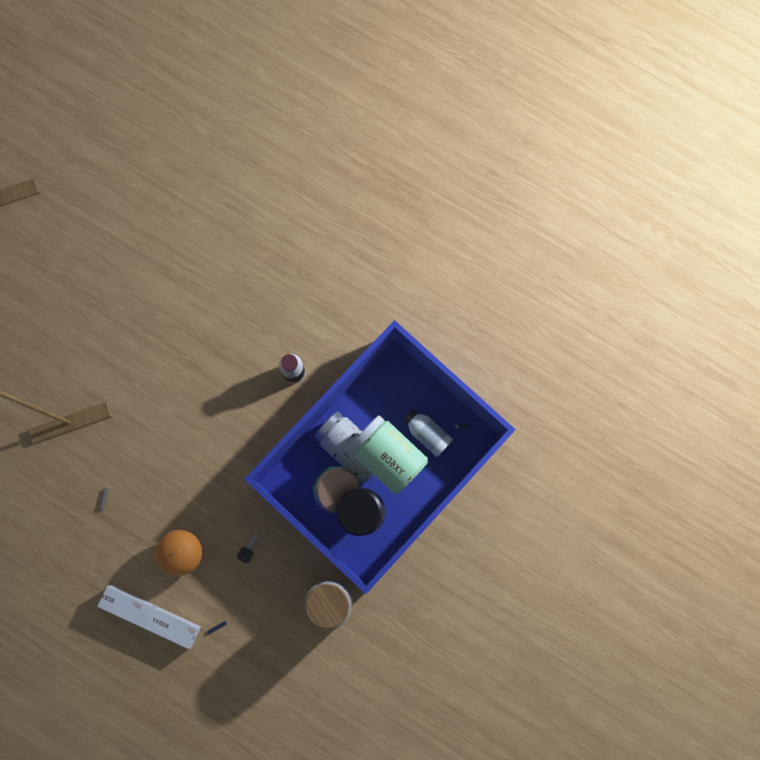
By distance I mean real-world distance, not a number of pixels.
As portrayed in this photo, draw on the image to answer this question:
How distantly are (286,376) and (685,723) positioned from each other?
0.980 meters

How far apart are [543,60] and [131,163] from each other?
86.2 centimetres

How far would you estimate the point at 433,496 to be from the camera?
2.033 m

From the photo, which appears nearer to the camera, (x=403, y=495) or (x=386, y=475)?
(x=386, y=475)

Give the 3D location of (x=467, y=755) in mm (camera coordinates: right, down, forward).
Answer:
(160, 689, 1960)

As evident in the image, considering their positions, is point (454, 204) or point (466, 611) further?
point (454, 204)

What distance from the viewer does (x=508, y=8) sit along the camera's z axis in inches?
86.55

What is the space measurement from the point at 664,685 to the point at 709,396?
1.816 feet

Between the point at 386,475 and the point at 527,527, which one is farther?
the point at 527,527

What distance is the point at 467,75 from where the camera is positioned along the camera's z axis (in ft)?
7.134

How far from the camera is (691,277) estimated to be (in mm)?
2108

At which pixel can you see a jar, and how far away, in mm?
(340, 442), 1978 mm

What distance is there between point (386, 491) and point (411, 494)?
4.8 cm

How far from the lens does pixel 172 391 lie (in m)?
2.067

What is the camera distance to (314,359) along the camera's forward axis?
2.079 metres

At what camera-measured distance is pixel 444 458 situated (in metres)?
2.045

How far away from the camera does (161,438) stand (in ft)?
6.733

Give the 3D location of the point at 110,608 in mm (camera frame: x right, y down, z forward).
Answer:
(-496, 420, 1964)
